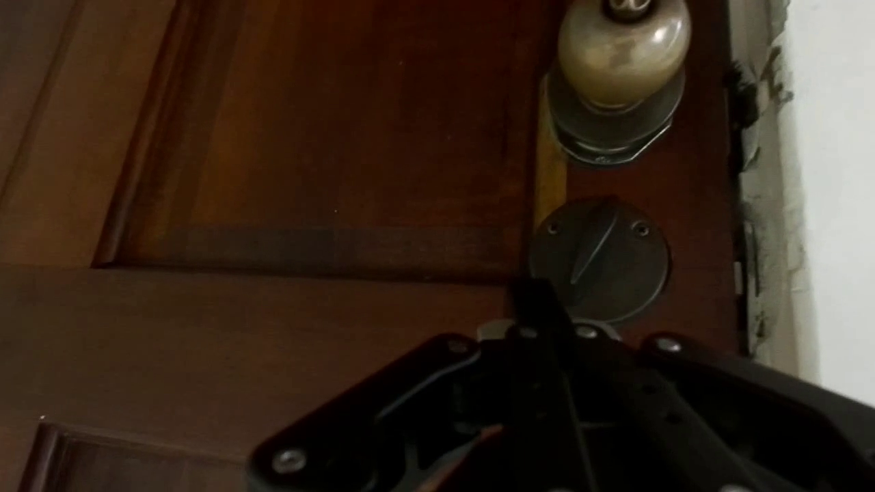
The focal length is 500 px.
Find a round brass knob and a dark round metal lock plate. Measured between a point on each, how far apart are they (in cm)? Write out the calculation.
Round brass knob: at (624, 36), depth ≈ 19.4 cm
Dark round metal lock plate: at (599, 248), depth ≈ 23.1 cm
Difference across the image ≈ 8.2 cm
Depth difference = 23.1 − 19.4 = 3.7 cm
Straight-line distance = √(difference across the image² + depth difference²) = √(8.2² + 3.7²) = 9.0 cm
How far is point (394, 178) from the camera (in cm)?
30.3
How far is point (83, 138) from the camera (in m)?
0.367
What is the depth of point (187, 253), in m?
0.329
